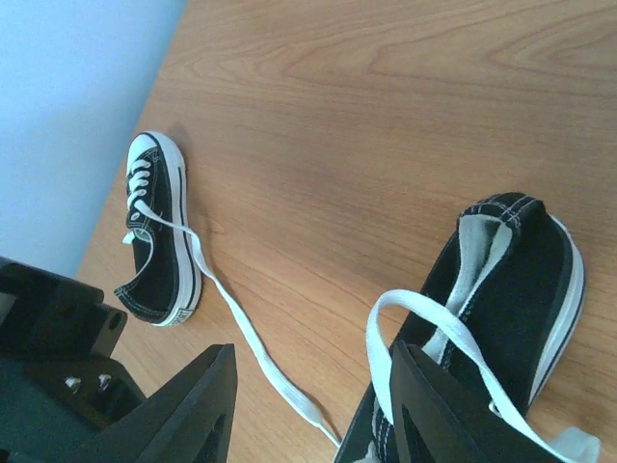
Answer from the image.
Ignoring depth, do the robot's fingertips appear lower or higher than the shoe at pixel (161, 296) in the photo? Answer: The robot's fingertips are lower in the photo.
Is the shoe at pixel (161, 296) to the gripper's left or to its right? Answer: Confirmed: left.
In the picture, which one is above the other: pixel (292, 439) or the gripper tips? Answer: The gripper tips appear above pixel (292, 439) in the picture.
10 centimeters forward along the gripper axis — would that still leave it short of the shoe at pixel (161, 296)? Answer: Yep.
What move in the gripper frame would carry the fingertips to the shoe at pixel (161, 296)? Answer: You'd move 13.6 centimeters left, 12.6 centimeters down and 20.3 centimeters forward.
